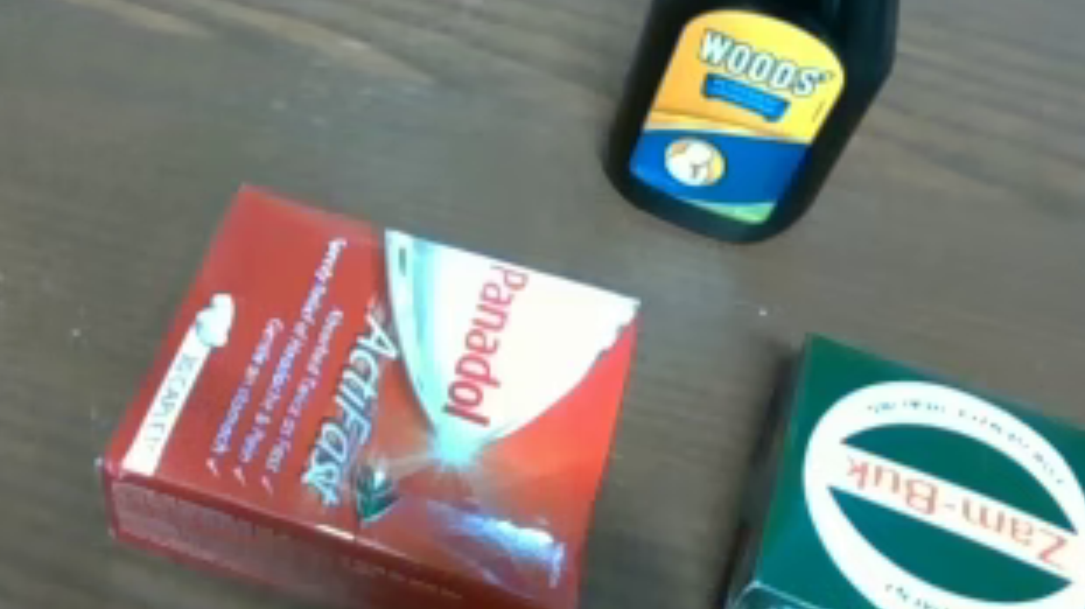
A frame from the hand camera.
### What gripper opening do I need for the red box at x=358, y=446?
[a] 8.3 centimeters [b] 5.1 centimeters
a

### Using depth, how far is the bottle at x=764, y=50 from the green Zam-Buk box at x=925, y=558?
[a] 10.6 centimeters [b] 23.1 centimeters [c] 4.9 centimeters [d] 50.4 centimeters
a

